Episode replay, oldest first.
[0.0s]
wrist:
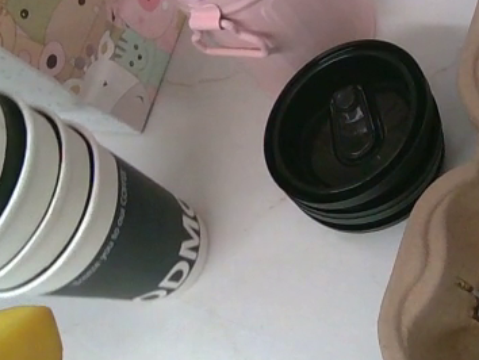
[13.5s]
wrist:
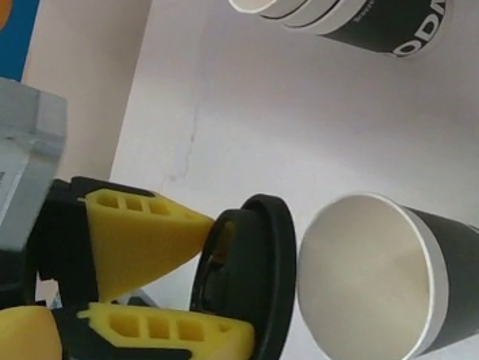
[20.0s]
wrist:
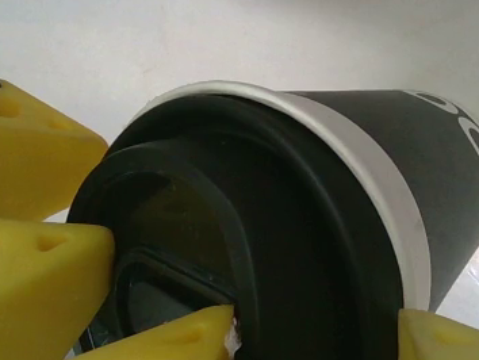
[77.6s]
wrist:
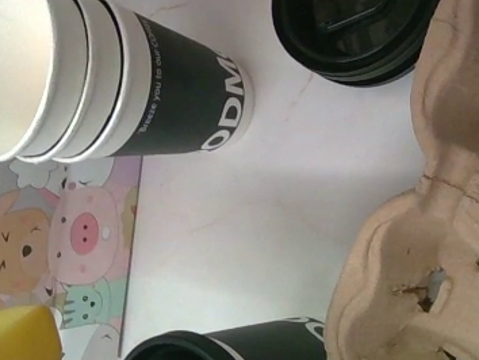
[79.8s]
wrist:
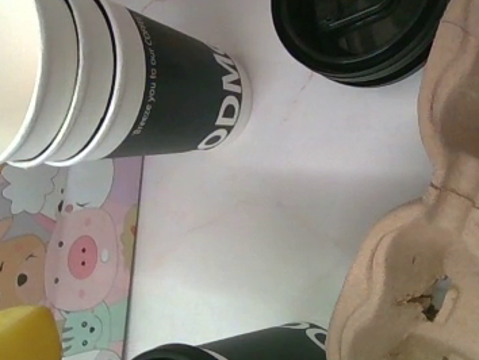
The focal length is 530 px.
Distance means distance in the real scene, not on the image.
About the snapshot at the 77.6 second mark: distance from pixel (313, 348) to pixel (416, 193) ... 9.7 cm.
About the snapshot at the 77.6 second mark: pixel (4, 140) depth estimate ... 27.1 cm.
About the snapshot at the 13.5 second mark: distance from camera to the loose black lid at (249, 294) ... 21.3 cm.
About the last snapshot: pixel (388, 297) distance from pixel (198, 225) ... 16.8 cm.
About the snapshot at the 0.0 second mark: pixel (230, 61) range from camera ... 38.7 cm.
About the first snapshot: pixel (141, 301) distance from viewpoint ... 35.5 cm.
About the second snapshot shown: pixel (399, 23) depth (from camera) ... 32.2 cm.
